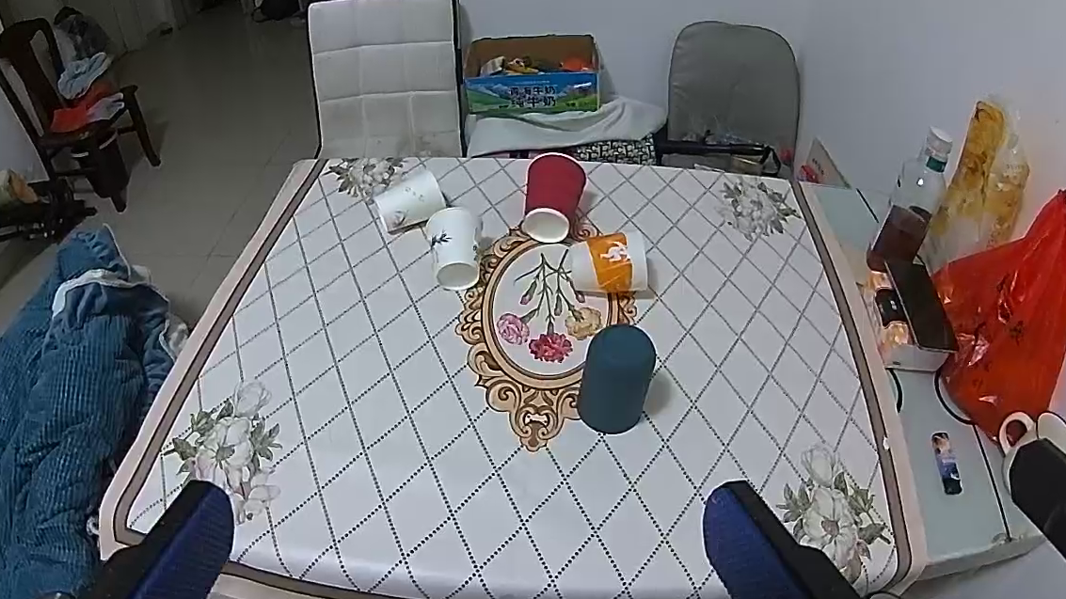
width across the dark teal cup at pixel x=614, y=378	0.069 metres
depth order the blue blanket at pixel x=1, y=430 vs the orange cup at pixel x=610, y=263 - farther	the blue blanket
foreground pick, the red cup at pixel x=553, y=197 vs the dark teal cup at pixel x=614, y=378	the dark teal cup
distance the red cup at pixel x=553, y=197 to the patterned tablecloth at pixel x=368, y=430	0.400 metres
